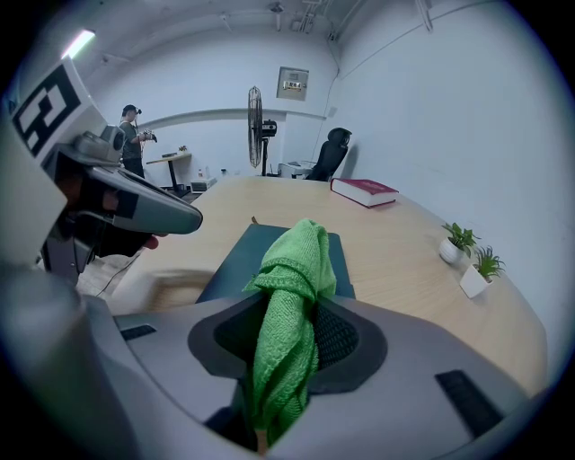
The notebook at (x=229, y=269) has a depth from the camera of 14 cm.
Seen from the camera, the cloth at (x=292, y=296) lies at a depth of 7 cm.
The camera sees the red book at (x=364, y=190) at a depth of 39 cm.
In camera coordinates, pixel (x=274, y=151) has a depth of 221 cm.
Depth-wise, of pixel (x=368, y=248) and pixel (x=294, y=244), the nearer is pixel (x=294, y=244).
Looking through the camera, pixel (x=228, y=177) is about 54 cm away.
Going straight from the notebook at (x=229, y=269) to the red book at (x=364, y=190) covers 43 cm.
